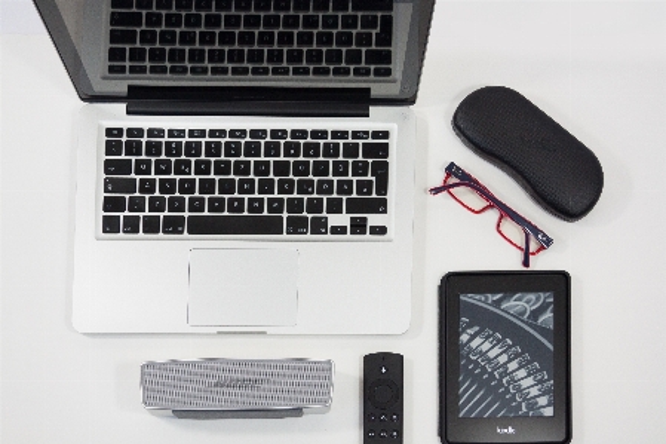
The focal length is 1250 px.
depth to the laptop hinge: 1.21 m.
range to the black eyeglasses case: 1.21 m.
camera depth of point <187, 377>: 1.17 m.
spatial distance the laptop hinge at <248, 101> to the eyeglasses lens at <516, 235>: 0.29 m.
